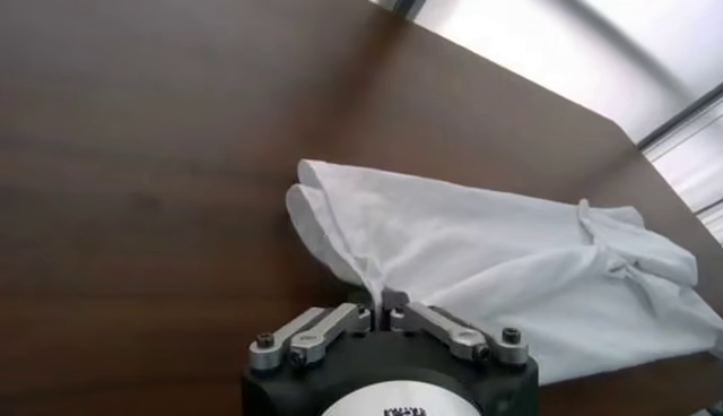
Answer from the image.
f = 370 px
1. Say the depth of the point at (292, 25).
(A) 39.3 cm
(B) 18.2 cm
(A) 39.3 cm
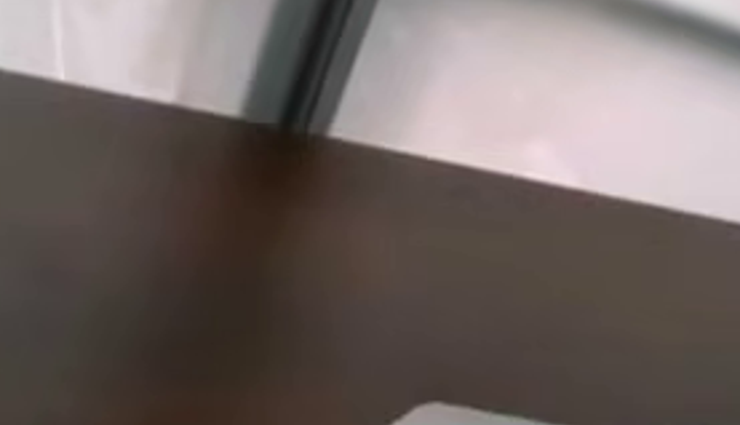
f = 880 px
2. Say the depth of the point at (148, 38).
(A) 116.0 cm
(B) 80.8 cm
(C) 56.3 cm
(B) 80.8 cm
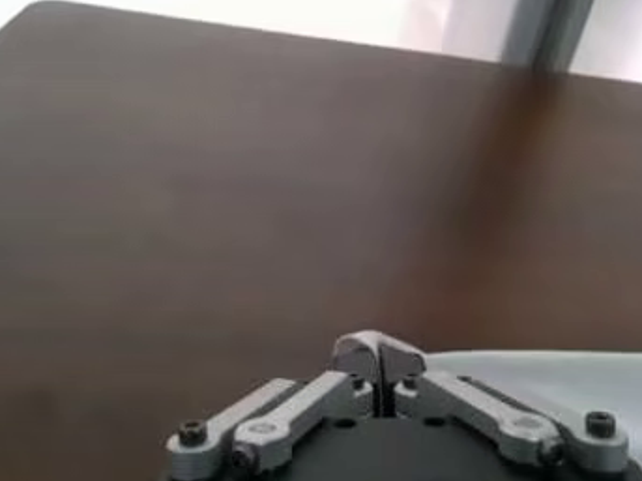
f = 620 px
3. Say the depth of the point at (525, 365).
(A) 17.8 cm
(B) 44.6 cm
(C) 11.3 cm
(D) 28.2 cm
(D) 28.2 cm
